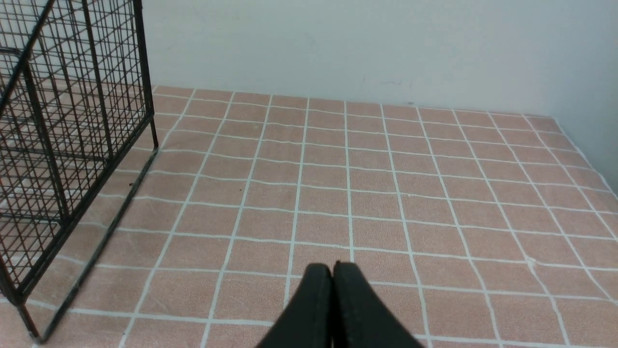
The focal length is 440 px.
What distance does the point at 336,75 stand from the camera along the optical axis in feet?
2.207

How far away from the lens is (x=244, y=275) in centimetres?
38.4

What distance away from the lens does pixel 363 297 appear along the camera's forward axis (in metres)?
0.094

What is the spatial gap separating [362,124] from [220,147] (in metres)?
0.209

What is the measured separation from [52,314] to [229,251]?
0.145 meters

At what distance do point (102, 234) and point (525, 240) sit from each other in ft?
1.378

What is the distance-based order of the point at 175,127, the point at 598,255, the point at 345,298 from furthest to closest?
the point at 175,127 → the point at 598,255 → the point at 345,298

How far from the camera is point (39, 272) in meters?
0.300

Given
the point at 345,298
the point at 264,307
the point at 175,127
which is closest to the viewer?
the point at 345,298

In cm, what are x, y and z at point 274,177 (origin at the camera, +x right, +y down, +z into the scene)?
(-5.1, -0.6, 51.2)

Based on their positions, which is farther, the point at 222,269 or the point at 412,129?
the point at 412,129

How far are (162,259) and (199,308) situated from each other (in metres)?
0.066

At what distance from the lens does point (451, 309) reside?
0.376 metres

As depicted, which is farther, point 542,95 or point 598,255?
point 542,95

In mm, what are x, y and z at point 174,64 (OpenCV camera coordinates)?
(-218, -179, 666)

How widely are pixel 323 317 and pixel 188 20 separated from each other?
626 millimetres

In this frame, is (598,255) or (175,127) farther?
(175,127)

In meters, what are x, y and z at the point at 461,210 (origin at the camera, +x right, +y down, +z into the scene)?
(0.161, 0.033, 0.492)

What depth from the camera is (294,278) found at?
0.387 metres

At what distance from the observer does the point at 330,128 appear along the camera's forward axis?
62.0 cm

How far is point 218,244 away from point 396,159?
26.4 centimetres

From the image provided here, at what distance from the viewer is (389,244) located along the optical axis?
435 mm

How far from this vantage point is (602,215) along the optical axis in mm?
508
